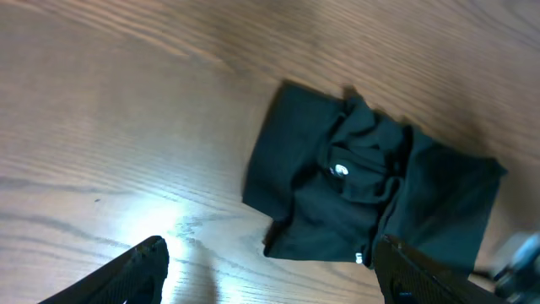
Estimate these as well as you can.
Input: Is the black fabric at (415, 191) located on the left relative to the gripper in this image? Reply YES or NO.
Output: NO
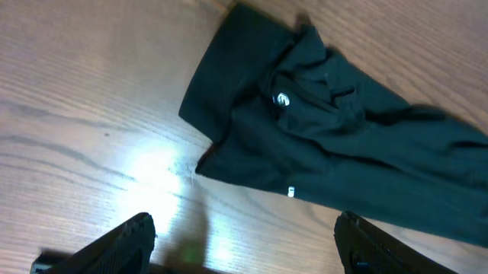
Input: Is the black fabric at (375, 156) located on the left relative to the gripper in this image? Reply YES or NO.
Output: NO
